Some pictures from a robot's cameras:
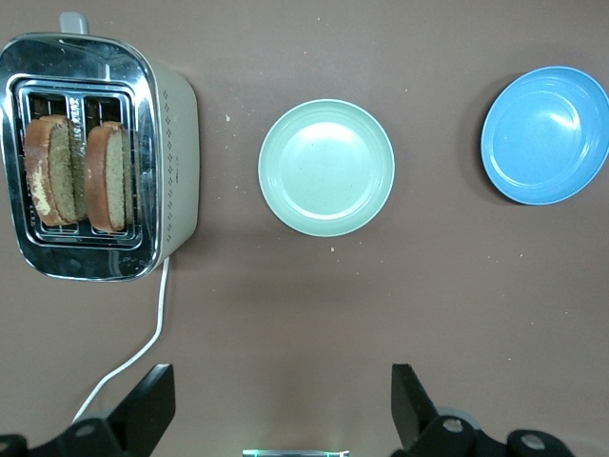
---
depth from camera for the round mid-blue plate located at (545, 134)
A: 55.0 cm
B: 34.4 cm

A

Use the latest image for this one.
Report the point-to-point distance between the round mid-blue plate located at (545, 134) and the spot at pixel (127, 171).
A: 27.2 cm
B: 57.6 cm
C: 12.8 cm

B

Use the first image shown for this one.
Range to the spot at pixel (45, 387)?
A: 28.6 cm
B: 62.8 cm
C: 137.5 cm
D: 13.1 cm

B

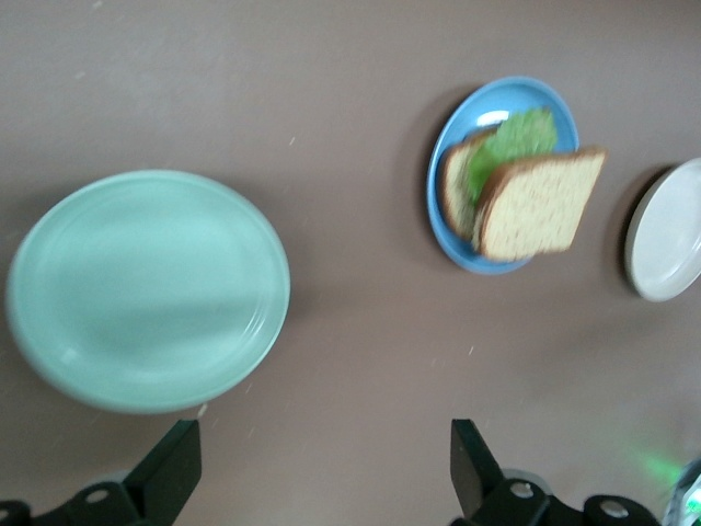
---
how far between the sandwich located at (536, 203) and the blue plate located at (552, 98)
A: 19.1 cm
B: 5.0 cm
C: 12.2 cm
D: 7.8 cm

C

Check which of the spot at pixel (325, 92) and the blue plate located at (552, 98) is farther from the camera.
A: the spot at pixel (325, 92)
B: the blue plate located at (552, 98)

B

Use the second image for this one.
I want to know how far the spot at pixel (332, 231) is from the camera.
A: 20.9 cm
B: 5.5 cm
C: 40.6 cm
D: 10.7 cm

C

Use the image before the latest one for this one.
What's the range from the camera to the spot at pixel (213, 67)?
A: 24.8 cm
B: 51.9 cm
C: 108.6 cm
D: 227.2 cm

B

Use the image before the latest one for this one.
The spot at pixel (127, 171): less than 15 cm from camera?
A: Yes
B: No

B

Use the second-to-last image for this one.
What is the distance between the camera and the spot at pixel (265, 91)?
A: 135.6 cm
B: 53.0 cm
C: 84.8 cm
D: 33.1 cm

B

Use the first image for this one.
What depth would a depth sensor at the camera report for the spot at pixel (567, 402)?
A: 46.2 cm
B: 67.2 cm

B

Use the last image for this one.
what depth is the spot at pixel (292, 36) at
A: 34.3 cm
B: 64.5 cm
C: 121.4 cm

A

